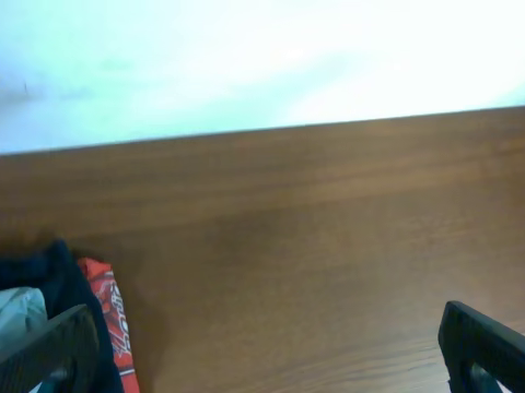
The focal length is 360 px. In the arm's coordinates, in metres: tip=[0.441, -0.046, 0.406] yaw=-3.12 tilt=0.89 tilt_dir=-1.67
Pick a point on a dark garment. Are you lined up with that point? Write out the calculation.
Dark garment: at (47, 271)
Spot straight below the gripper: (220, 350)
Error right in the picture ≈ -0.216 m
Error up in the picture ≈ 0.085 m
Picture right, in the arm's axes = (cos(yaw), sin(yaw)) = (cos(-3.12), sin(-3.12)) = (-1.000, -0.022)
Picture up, in the arm's axes = (-sin(yaw), cos(yaw)) = (0.022, -1.000)
Move = error right * picture right + error up * picture up = -0.216 * (-1.000, -0.022) + 0.085 * (0.022, -1.000) = (0.218, -0.080) m
Goal = tip + move = (0.441, -0.046) + (0.218, -0.080) = (0.659, -0.126) m
Length of the move = sqrt(0.218^2 + (-0.080)^2) = 0.232 m
Lined up (within 0.02 m)? 0.232 >= 0.02, so no
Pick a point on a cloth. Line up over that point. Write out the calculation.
Cloth: at (98, 273)
Spot straight below the gripper: (220, 350)
Error right in the picture ≈ -0.163 m
Error up in the picture ≈ 0.089 m
Picture right, in the arm's axes = (cos(yaw), sin(yaw)) = (cos(-3.12), sin(-3.12)) = (-1.000, -0.022)
Picture up, in the arm's axes = (-sin(yaw), cos(yaw)) = (0.022, -1.000)
Move = error right * picture right + error up * picture up = -0.163 * (-1.000, -0.022) + 0.089 * (0.022, -1.000) = (0.165, -0.085) m
Goal = tip + move = (0.441, -0.046) + (0.165, -0.085) = (0.606, -0.131) m
Length of the move = sqrt(0.165^2 + (-0.085)^2) = 0.186 m
Already lined up (within 0.02 m)? 0.186 >= 0.02, so no
